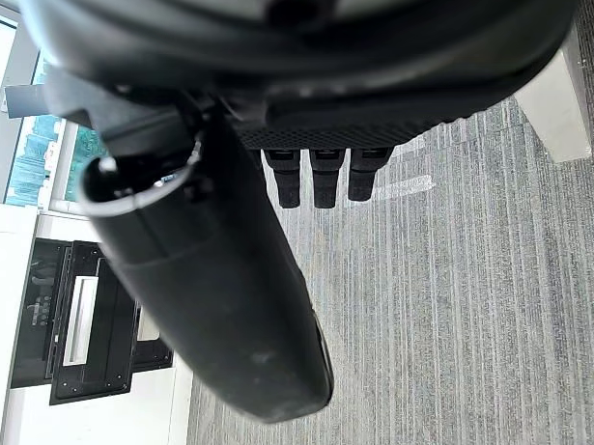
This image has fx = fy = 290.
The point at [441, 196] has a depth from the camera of 714 millimeters.
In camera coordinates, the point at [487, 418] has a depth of 584 millimeters.
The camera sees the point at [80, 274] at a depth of 1182 millimeters.
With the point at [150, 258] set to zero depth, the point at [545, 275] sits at 495 millimeters.
